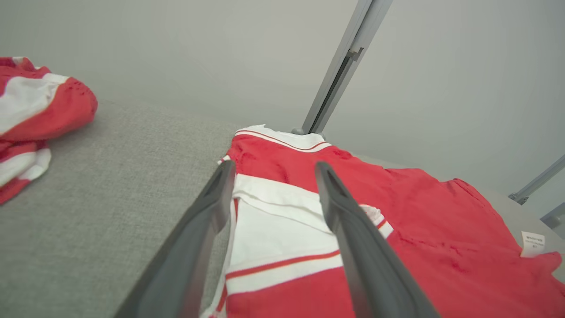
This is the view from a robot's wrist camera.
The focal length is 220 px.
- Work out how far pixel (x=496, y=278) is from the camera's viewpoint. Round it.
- 22 centimeters
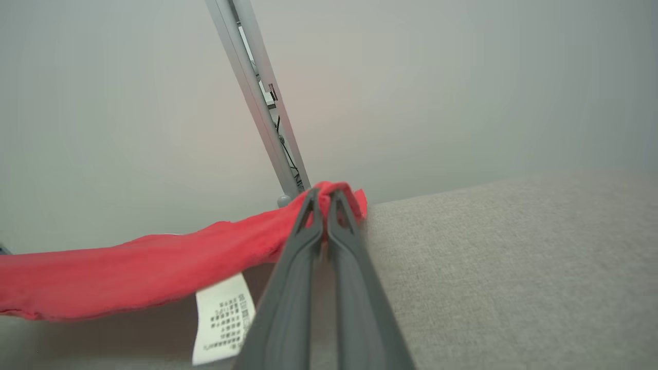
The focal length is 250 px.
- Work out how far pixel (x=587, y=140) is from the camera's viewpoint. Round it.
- 53 centimeters
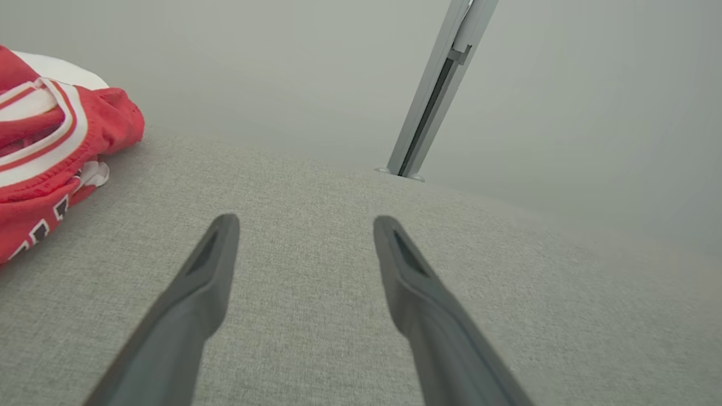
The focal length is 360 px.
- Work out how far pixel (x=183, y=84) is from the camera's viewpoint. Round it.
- 64 centimeters
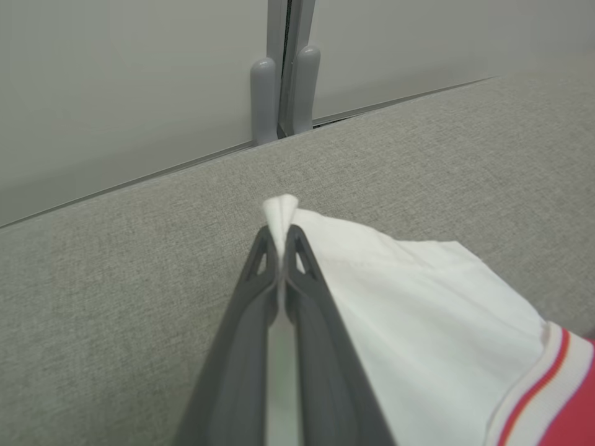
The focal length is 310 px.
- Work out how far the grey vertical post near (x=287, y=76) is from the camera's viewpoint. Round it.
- 44 centimeters
